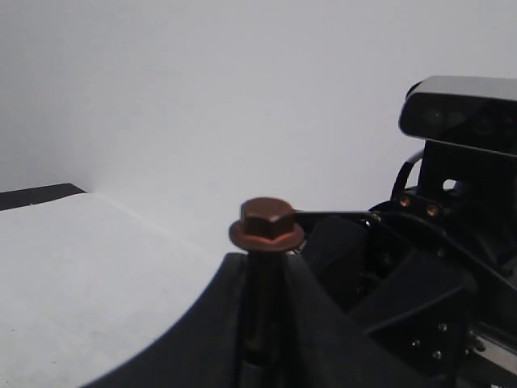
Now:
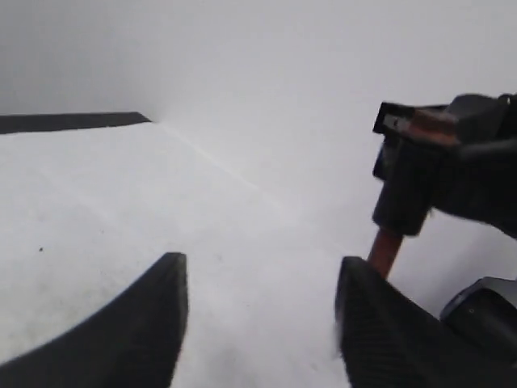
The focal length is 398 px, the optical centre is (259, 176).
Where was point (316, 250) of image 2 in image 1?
hidden
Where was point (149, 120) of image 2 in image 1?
[81, 190]
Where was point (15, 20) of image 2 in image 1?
out of view
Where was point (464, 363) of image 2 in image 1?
on the gripper
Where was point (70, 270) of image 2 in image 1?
out of view
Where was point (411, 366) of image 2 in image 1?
on the gripper
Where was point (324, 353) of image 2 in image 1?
out of view
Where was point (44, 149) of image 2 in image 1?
out of view
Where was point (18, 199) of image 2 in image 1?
out of view
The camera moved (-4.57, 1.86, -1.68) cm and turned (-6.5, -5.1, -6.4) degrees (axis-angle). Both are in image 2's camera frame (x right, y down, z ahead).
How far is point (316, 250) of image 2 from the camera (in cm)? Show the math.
Match in image 1: hidden, so can't triangulate
Depth ≈ 70.6 cm
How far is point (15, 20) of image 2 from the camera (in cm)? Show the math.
Match in image 1: out of view, so can't triangulate
Depth ≈ 92.2 cm
